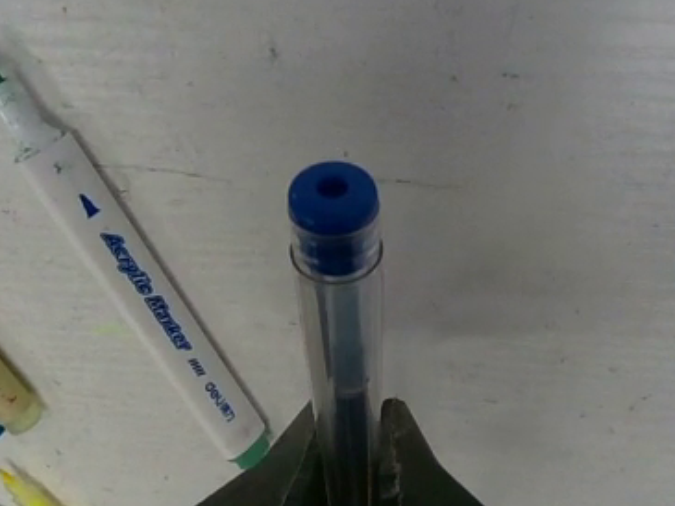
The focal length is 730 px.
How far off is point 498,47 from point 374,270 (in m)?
0.06

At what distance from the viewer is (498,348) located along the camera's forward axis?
0.515ft

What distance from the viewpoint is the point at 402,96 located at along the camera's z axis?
13.0cm

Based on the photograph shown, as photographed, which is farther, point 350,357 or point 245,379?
point 245,379

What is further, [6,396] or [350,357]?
[6,396]

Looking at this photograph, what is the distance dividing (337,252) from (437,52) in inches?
2.30

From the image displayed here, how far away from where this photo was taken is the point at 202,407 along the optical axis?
0.577 feet

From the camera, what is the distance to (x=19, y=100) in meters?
0.14

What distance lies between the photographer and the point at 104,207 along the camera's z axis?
0.15m

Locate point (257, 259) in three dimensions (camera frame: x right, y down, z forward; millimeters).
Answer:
(-17, 2, 160)

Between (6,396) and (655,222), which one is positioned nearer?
(655,222)

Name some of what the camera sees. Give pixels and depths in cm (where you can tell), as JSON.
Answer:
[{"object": "clear-barrelled blue pen", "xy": [337, 316]}, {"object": "uncapped green-tipped marker", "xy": [145, 292], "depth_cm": 16.2}]

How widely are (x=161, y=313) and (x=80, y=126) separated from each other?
0.140 ft

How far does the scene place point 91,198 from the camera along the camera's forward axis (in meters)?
0.15

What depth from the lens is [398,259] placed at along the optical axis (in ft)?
0.49

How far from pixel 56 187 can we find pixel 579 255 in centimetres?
10.3

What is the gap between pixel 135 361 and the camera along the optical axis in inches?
7.42

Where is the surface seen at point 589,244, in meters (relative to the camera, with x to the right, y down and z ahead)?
(0.048, -0.002, 0.137)
